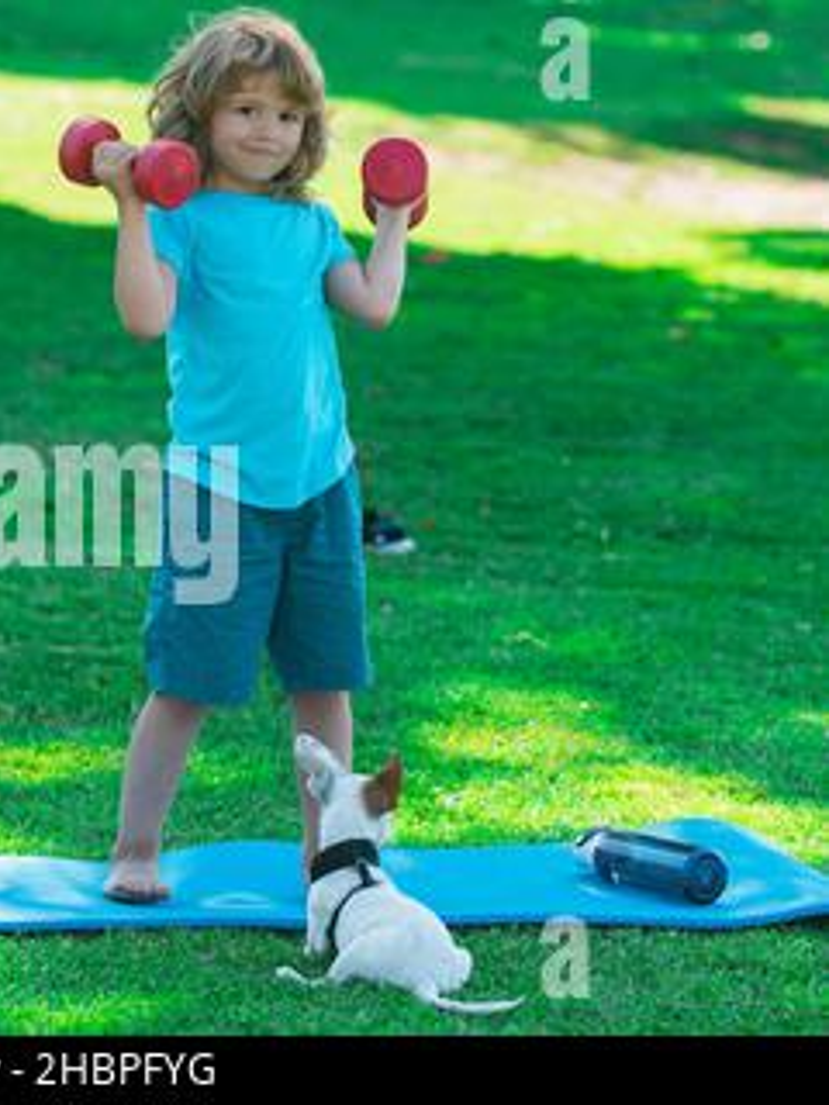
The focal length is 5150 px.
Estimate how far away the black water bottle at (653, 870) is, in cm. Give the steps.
Edges: (576, 846), (728, 882)
Physical size ≈ 32.5 cm
Size in the image = √((728 − 576)² + (882 − 846)²) = 156 px
Distance = focal length × physical size / size in the image = 5150 × 32.5 / 156 = 1072.9 cm
